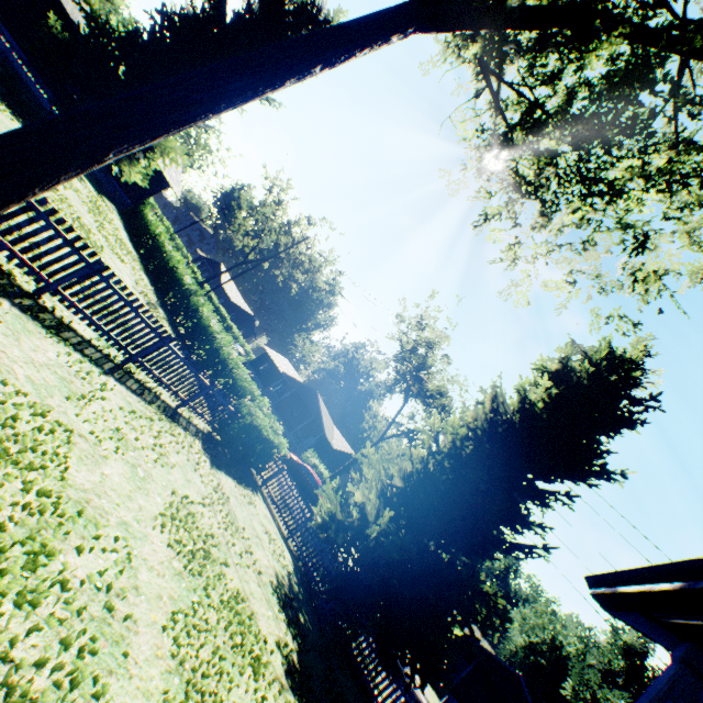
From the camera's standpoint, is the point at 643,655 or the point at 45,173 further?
the point at 643,655

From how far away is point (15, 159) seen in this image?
425cm

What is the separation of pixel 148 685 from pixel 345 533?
811 cm

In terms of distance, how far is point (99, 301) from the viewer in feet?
25.3

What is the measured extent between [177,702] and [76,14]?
32534mm

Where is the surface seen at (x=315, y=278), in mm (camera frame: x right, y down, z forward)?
(-5770, -11806, 56812)

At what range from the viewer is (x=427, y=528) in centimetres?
1255

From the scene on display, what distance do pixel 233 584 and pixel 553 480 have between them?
1145 centimetres

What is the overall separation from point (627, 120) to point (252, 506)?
13588 mm

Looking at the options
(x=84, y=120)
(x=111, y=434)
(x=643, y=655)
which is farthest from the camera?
(x=643, y=655)

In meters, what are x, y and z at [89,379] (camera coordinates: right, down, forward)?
(-5.13, 0.55, 6.88)

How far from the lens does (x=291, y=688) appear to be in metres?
6.89

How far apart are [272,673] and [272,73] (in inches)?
407

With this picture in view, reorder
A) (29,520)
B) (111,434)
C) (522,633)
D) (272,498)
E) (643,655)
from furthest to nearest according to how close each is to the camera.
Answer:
(522,633) → (643,655) → (272,498) → (111,434) → (29,520)

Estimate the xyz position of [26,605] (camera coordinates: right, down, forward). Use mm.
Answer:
(-2972, 2329, 3219)

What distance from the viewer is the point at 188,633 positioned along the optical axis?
16.5 feet

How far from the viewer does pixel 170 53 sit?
2119cm

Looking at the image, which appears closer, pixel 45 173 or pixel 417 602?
pixel 45 173

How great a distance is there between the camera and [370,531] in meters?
10.8

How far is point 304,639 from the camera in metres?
8.98

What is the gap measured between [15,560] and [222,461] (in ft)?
29.4

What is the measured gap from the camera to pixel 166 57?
66.6 feet
